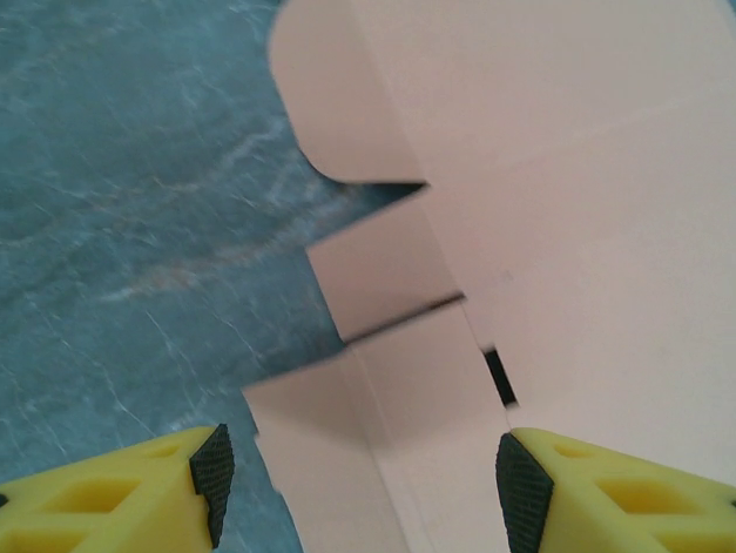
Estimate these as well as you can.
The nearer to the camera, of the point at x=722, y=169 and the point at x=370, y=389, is the point at x=370, y=389.
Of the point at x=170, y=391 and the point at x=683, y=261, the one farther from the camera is the point at x=683, y=261.
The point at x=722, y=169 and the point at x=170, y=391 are 22.7 centimeters apart.
